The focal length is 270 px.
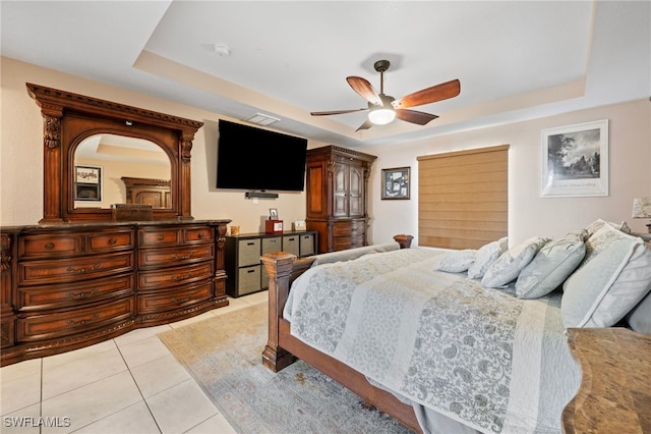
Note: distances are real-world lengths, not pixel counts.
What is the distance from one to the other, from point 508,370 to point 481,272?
851 mm

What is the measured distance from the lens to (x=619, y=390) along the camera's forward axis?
20.8 inches

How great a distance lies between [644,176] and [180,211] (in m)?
5.50

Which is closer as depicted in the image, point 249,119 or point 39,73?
point 39,73

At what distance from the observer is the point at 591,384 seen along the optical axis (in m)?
0.55

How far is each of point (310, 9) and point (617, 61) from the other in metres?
2.63

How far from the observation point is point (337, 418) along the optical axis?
159 cm

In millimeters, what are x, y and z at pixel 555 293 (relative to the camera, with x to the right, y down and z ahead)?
(1331, 444, 1568)

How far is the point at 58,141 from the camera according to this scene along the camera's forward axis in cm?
262

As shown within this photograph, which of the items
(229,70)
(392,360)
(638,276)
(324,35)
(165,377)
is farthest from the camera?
(229,70)

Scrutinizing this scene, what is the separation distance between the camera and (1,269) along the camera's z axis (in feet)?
6.88

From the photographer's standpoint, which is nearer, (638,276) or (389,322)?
(638,276)

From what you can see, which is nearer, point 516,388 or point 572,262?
point 516,388

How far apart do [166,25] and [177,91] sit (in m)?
0.87

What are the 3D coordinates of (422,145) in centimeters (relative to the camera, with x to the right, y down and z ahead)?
(175, -129, 488)

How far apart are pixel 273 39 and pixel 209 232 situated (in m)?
2.17

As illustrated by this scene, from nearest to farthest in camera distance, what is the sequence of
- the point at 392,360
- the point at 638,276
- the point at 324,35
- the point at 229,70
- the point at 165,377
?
the point at 638,276
the point at 392,360
the point at 165,377
the point at 324,35
the point at 229,70

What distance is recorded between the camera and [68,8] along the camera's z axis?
1.84 meters

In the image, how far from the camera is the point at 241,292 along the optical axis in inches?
145

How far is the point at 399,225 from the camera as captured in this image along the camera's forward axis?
521 centimetres

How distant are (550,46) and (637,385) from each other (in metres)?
3.07

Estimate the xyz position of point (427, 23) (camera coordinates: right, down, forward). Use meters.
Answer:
(0.83, -1.57, 2.21)

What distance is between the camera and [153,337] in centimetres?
255
